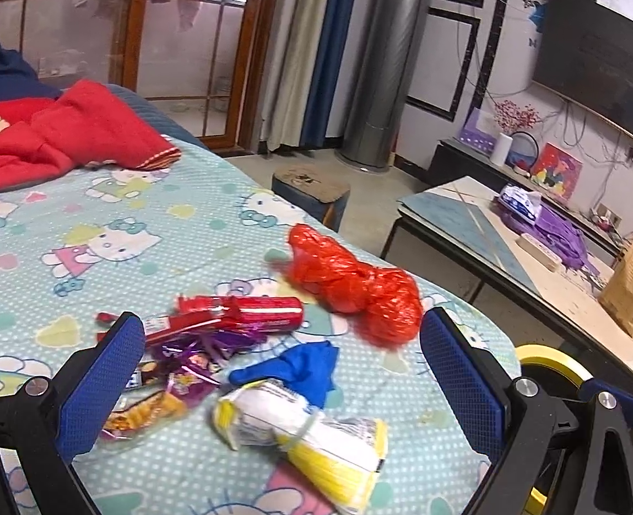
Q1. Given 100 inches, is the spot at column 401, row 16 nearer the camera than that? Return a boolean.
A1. true

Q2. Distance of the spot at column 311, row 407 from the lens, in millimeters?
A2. approximately 181 millimeters

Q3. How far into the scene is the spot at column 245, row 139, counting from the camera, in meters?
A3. approximately 2.120 meters

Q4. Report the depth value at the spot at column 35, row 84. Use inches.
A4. approximately 31.9 inches

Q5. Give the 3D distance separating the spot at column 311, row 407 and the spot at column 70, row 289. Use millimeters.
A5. approximately 216 millimeters

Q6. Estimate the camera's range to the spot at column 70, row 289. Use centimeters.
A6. approximately 23.1 centimeters

